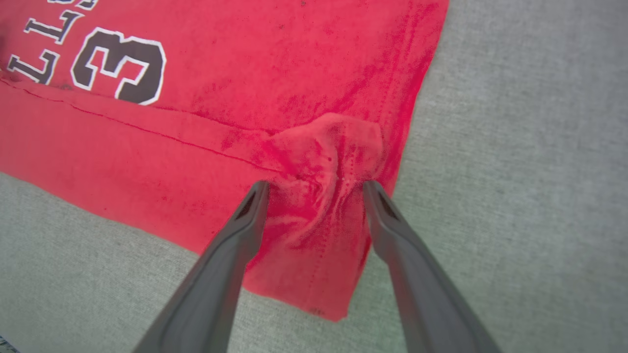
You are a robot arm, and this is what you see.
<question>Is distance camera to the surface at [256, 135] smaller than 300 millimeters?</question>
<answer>Yep.</answer>
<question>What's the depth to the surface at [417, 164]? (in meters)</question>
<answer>Close to 0.113 meters.</answer>
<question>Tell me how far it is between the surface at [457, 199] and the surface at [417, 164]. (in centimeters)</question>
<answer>Around 2.4 centimeters, point to point.</answer>
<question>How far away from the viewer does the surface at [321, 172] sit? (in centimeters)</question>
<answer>Roughly 11.2 centimeters.</answer>
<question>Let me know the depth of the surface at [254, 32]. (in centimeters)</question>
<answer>13.4 centimeters or so.</answer>
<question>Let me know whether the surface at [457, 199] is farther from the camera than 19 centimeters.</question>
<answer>Nope.</answer>
